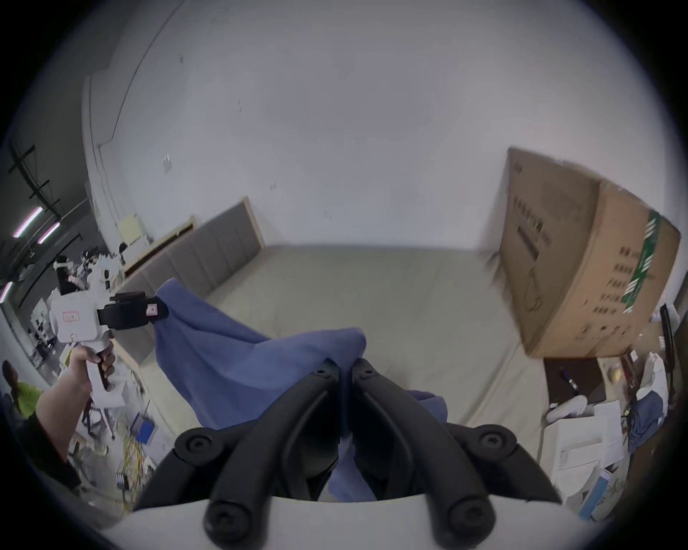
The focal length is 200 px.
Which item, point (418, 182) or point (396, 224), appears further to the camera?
point (396, 224)

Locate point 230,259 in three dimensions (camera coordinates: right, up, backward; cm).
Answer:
(-75.7, 10.4, -122.5)

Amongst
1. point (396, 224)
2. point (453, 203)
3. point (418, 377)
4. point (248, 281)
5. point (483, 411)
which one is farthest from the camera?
point (248, 281)

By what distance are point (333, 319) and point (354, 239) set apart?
54.3 centimetres

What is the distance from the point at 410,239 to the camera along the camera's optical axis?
998 millimetres

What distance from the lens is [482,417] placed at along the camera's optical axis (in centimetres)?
32.8

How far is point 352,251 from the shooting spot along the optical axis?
1.112m

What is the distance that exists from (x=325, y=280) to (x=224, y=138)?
1.106 m

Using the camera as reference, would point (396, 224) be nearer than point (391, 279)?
No

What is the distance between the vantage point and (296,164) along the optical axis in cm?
95.0

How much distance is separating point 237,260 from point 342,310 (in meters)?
0.942

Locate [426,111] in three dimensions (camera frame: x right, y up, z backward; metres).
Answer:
(0.339, 0.672, -0.613)

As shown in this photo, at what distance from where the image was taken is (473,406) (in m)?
0.358

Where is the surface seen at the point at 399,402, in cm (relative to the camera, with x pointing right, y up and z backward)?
(2.1, -4.8, -6.6)

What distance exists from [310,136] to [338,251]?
634 millimetres

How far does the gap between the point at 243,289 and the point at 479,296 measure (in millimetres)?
1102

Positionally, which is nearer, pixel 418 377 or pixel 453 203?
pixel 418 377

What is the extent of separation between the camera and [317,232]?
1164 millimetres

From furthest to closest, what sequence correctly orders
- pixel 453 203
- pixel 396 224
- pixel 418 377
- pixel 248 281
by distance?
pixel 248 281, pixel 396 224, pixel 453 203, pixel 418 377

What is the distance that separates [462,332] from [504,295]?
26.3 cm

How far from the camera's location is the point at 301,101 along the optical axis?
72.9 centimetres

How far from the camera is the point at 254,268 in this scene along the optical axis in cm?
119.1

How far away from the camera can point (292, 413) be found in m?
0.061
